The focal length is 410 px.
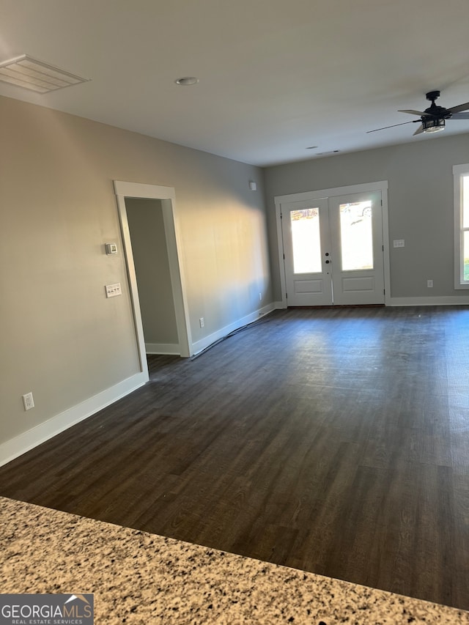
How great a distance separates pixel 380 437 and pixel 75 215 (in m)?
3.22

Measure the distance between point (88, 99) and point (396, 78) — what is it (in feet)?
8.94

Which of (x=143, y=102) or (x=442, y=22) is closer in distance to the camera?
(x=442, y=22)

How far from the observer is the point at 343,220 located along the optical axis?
7.64 metres

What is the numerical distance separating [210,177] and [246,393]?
354 cm

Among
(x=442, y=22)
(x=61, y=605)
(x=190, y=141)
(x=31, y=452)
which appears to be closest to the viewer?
(x=61, y=605)

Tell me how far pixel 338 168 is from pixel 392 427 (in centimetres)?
566

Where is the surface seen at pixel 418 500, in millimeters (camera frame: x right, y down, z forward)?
(1012, 1038, 2281)

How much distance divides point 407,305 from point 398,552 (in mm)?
6161

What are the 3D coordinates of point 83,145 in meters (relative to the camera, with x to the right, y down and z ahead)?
(-1.43, -1.59, 3.94)

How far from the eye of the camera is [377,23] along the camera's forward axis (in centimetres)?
269

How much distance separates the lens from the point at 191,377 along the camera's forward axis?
4797 millimetres

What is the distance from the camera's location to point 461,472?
250 cm

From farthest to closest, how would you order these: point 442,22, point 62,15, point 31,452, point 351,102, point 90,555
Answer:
point 351,102 > point 31,452 > point 442,22 > point 62,15 > point 90,555

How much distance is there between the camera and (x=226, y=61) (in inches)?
118

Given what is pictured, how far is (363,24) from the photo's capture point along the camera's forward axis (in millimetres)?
2686

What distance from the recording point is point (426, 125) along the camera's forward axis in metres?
4.46

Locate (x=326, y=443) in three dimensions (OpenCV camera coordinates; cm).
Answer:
(67, 96, 301)

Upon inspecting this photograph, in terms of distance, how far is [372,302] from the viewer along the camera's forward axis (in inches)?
305

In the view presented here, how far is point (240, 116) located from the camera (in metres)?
4.45

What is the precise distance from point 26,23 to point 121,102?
140 centimetres

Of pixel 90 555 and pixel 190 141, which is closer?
pixel 90 555
